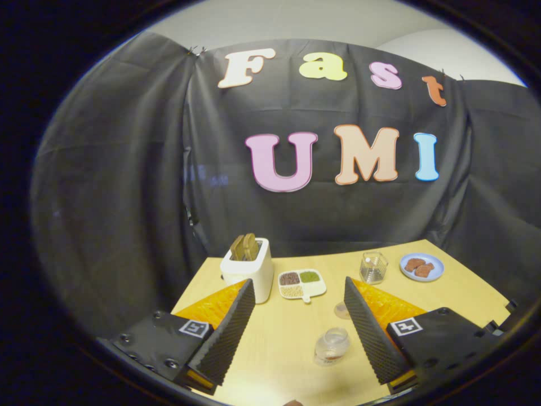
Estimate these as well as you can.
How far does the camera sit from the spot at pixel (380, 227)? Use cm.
81.3
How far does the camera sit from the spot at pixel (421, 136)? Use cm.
67.1
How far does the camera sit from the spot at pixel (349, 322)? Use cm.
36.2
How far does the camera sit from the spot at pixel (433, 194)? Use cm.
72.0
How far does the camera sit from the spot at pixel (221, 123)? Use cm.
76.6
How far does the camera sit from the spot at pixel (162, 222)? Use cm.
73.4
